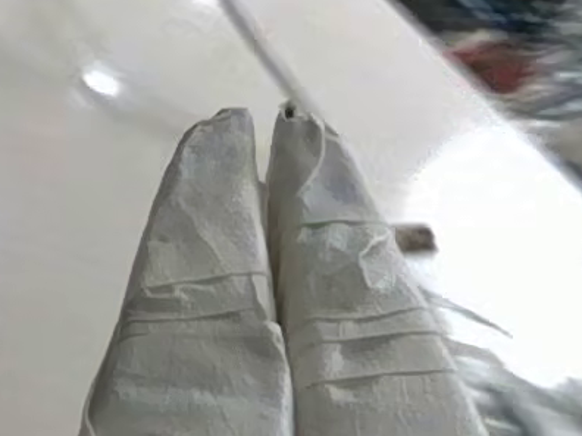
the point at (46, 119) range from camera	0.421 m
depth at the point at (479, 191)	0.626 m
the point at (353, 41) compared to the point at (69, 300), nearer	the point at (69, 300)
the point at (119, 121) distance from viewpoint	0.450 m
